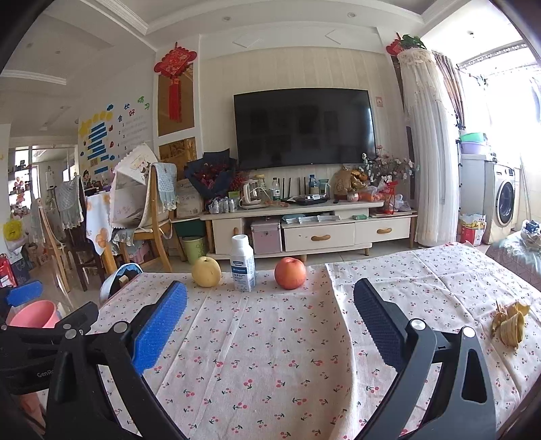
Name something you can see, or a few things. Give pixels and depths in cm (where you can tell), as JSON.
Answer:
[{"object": "cherry-print tablecloth", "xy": [271, 355], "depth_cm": 29.0}, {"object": "pink bucket", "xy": [32, 315]}, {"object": "banana peel", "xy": [509, 325]}]

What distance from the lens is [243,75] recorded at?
5.189 ft

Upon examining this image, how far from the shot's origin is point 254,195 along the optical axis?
1.614 m

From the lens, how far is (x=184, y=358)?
0.913ft

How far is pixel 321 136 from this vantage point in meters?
1.639

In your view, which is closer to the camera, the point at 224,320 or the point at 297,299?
the point at 224,320

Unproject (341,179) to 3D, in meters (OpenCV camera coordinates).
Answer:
(0.595, -0.382, 1.688)

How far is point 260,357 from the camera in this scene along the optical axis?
28.8 cm

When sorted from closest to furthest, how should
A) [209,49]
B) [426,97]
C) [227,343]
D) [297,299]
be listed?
1. [227,343]
2. [297,299]
3. [426,97]
4. [209,49]

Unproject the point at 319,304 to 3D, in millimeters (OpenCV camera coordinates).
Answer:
(101, 171, 415)

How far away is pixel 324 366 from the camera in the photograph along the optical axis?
10.00 inches

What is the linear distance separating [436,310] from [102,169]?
2.987 meters

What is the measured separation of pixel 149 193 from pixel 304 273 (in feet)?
4.379

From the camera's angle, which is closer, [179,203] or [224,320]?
[224,320]

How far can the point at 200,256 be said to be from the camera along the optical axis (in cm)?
172.5

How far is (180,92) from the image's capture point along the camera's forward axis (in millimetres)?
1608

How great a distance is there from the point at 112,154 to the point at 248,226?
1.887 meters
